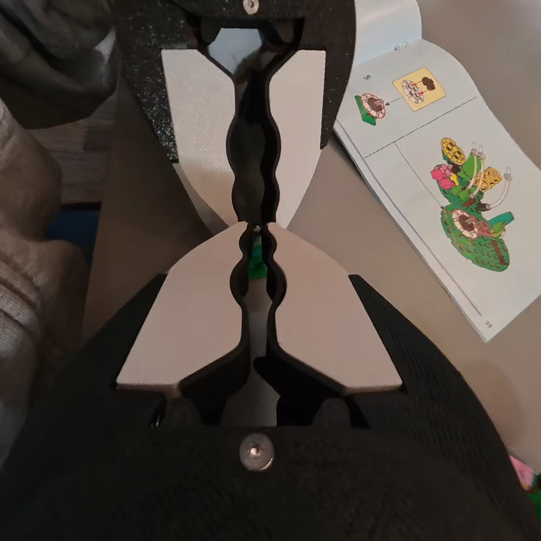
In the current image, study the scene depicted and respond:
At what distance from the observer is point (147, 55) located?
9.8 centimetres

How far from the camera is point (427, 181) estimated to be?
0.20m

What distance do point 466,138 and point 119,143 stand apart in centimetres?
23.5

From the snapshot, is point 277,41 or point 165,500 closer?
point 165,500

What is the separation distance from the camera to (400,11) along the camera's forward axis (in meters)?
0.21

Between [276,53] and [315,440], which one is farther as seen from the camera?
[276,53]

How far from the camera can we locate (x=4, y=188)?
0.11 m

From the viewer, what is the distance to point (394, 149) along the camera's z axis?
197 mm

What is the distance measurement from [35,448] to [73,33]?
20.4 centimetres

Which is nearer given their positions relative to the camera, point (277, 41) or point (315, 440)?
point (315, 440)

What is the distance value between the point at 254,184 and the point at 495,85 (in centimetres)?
21.8

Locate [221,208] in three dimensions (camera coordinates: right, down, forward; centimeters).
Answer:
(-2.3, -3.0, 13.5)

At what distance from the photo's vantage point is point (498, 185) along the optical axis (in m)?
0.21

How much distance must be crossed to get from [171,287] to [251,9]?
0.10m

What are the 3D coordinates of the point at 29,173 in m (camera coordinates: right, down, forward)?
(-0.113, -0.046, 0.130)

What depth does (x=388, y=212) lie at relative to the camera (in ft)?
0.61

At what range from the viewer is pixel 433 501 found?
0.05 meters

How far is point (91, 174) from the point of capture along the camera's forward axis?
0.88m

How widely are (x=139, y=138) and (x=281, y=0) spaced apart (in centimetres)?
10.9

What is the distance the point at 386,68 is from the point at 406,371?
230 mm

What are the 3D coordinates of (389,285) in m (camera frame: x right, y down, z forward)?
(0.068, 0.007, 0.176)
